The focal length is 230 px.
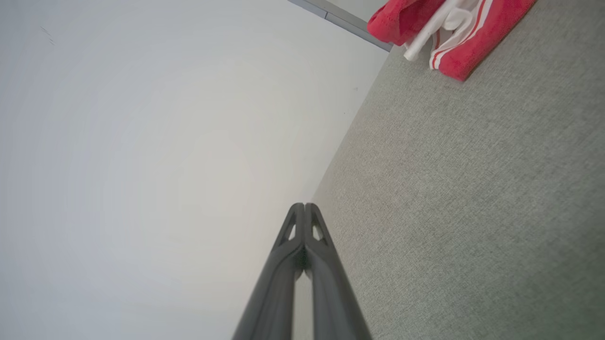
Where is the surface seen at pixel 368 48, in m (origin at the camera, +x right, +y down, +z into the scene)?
(0.161, -0.339, 0.564)

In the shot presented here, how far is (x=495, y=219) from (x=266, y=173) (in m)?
0.585

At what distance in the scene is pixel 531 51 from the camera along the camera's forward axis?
0.140m

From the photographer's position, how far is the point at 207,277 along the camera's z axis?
79.3cm

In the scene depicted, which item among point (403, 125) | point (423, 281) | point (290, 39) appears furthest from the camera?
point (290, 39)

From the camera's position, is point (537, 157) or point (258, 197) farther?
point (258, 197)

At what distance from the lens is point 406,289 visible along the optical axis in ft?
0.589

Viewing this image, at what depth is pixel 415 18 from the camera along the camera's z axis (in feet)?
0.660

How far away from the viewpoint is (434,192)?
0.180 m

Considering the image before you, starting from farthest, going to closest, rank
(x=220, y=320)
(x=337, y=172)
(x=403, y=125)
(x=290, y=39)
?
(x=220, y=320) → (x=290, y=39) → (x=337, y=172) → (x=403, y=125)

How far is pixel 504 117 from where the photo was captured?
0.480 ft

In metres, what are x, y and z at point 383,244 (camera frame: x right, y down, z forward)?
(0.076, 0.054, 0.219)

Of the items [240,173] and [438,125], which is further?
[240,173]

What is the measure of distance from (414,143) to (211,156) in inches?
21.68

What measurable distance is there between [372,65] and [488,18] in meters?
0.440

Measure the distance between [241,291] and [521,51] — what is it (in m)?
0.923

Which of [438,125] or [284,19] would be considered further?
[284,19]

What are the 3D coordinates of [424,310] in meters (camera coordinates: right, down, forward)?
(0.087, 0.088, 0.163)

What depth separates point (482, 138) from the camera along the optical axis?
0.512 ft

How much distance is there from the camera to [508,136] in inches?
5.56

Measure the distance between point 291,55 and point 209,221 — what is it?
1.703 feet

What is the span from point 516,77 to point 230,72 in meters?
0.554

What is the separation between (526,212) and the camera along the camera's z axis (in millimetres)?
123
